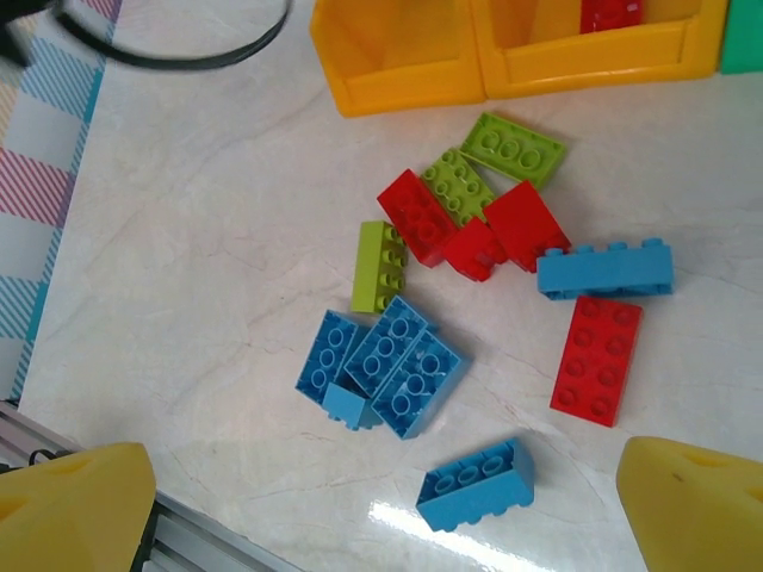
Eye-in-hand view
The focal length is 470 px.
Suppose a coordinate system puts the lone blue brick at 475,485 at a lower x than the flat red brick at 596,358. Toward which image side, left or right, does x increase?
right

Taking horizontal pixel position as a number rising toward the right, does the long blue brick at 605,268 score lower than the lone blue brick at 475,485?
no

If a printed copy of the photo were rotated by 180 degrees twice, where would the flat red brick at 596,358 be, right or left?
right

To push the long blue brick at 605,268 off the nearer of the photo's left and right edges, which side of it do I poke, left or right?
left

